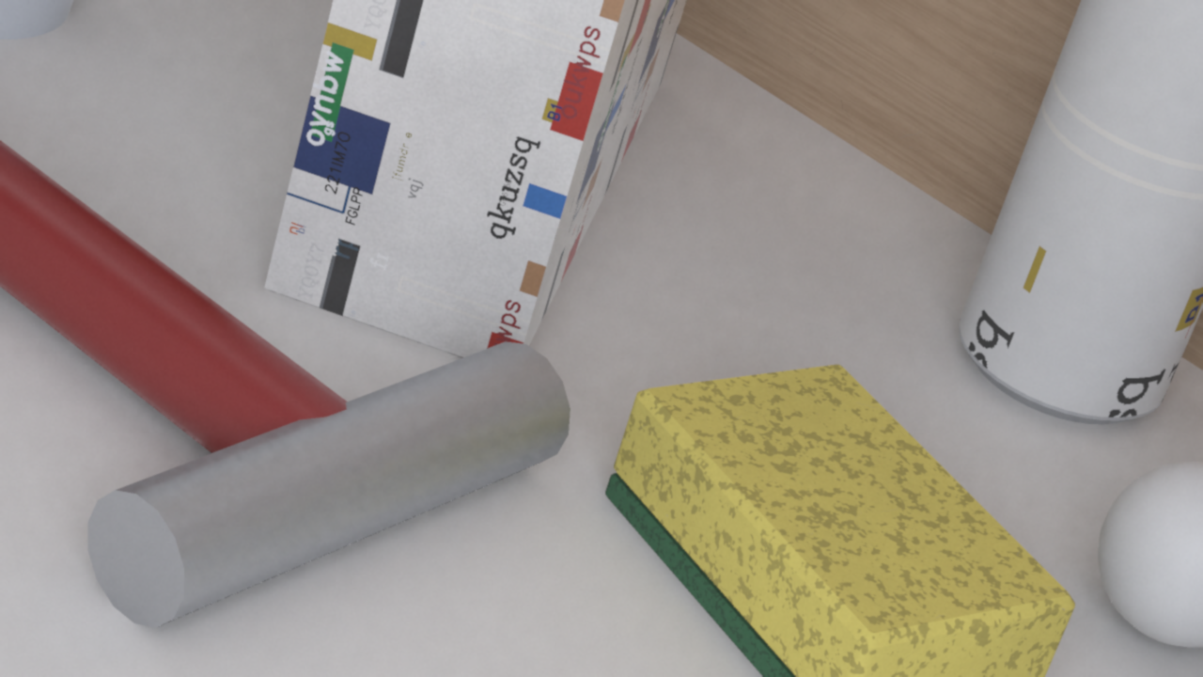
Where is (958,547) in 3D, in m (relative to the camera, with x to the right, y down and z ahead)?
(0.072, 0.042, 0.617)

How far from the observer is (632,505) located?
25.28 inches

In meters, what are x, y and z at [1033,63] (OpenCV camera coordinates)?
(0.111, -0.070, 0.780)

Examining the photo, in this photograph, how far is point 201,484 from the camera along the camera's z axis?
0.571 m

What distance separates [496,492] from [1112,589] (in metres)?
0.133

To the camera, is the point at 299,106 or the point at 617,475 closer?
the point at 617,475

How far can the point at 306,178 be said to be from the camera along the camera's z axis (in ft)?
2.194

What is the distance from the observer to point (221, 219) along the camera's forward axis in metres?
0.706

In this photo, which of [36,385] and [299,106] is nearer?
[36,385]

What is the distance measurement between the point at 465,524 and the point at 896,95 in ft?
0.769

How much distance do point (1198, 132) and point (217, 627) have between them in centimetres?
25.3

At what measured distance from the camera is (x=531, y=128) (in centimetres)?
65.1

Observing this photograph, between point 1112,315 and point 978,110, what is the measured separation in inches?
4.04

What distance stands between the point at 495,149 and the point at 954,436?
0.134 metres

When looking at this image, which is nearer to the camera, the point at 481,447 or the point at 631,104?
the point at 481,447

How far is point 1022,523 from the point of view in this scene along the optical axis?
686mm

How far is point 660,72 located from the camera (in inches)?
31.83

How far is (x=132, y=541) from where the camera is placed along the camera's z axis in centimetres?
56.8

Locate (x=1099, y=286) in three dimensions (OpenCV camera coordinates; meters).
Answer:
(0.115, -0.012, 0.707)

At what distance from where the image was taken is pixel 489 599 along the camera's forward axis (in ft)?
2.000

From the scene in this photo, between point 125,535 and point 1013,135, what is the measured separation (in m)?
0.308
